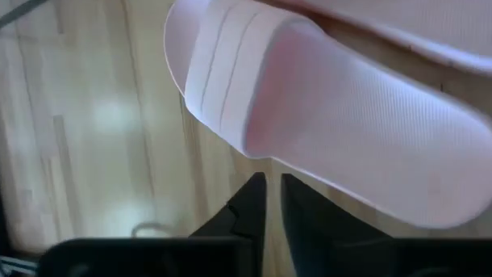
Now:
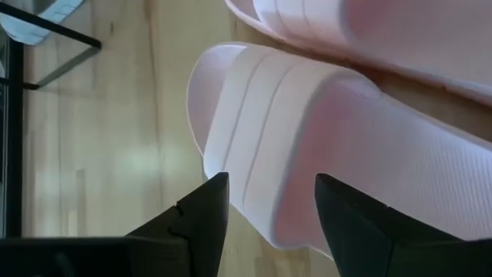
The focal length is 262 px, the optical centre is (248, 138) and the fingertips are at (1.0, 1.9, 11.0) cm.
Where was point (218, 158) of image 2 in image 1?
[198, 93]
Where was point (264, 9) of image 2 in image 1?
out of view
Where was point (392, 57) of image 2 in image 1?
[334, 5]
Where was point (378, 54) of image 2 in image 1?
[325, 3]
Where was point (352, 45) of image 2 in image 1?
out of view
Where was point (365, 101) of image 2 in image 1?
[313, 41]
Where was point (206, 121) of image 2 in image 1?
[184, 62]
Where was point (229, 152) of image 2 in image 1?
[206, 87]
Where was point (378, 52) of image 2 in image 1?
[324, 1]
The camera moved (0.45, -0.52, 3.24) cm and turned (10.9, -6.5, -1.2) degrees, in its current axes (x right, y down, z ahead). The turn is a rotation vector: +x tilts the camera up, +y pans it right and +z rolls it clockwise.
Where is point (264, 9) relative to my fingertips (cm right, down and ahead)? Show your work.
In image 1: out of view, so can't triangulate
Depth by eye ~ 16.7 cm
Right of the camera = (x - centre x) * depth / focal length = (264 - 248) * 16.7 / 262 = 1.0 cm
Down from the camera = (y - centre y) * depth / focal length = (9 - 138) * 16.7 / 262 = -8.2 cm
Offset = (right, down, depth) - fingertips = (1.0, -8.2, 16.7) - (1.0, 1.9, 11.0) = (0.0, -10.1, 5.7) cm
Would the fingertips close on that exact spot? no
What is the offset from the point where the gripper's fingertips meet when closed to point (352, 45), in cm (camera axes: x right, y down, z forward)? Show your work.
In image 1: out of view, so can't triangulate
Depth by eye ~ 14.3 cm
Right of the camera = (x - centre x) * depth / focal length = (352 - 248) * 14.3 / 262 = 5.7 cm
Down from the camera = (y - centre y) * depth / focal length = (45 - 138) * 14.3 / 262 = -5.1 cm
Offset = (right, down, depth) - fingertips = (5.7, -5.1, 14.3) - (1.0, 1.9, 11.0) = (4.7, -7.0, 3.3) cm
Would the fingertips close on that exact spot? no
